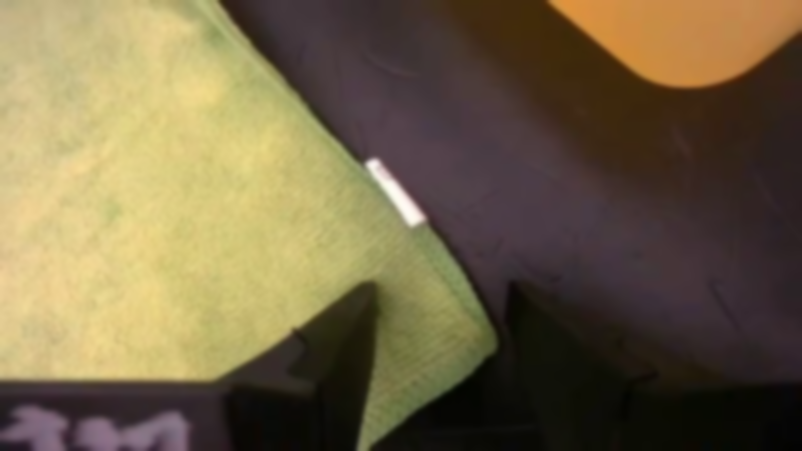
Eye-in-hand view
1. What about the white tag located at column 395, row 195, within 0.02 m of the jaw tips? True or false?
false
